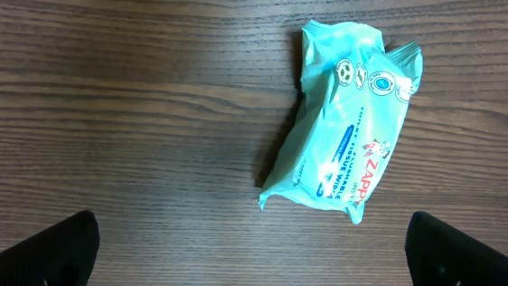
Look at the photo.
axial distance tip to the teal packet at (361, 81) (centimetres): 8.3
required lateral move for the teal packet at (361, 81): right
